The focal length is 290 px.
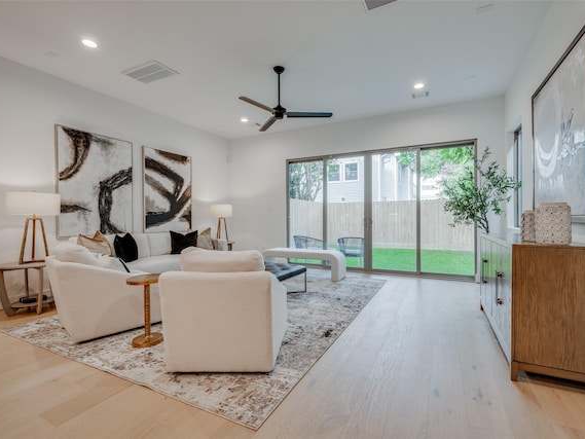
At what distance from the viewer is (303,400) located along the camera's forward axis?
1715 millimetres

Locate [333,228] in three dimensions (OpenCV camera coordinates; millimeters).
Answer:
(856, 193, 5919)

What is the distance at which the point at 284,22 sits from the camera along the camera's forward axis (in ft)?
9.17

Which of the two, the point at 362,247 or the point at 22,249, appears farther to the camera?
the point at 362,247

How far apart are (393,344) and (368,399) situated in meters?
0.84

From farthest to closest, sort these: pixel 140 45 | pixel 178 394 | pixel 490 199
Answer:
pixel 490 199 > pixel 140 45 > pixel 178 394

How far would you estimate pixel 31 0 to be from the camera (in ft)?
8.40

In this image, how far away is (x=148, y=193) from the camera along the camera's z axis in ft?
17.0

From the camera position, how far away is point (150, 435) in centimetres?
146

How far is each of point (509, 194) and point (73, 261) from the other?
17.7 feet

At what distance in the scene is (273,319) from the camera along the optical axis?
1.98m

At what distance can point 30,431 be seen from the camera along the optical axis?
152cm

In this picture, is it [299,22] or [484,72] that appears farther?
[484,72]

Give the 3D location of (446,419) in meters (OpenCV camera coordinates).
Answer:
(0.83, 1.08, 1.52)

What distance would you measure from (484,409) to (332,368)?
934mm

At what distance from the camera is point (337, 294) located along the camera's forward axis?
3974mm

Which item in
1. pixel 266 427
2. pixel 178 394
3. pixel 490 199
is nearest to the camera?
pixel 266 427

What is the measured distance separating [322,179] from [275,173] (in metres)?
1.14

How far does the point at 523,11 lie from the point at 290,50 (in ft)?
7.49

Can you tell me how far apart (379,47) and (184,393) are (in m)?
3.72

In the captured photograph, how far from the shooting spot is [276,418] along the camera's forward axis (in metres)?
1.56

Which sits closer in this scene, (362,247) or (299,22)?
(299,22)

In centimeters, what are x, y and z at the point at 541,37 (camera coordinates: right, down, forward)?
(247, -181, 278)
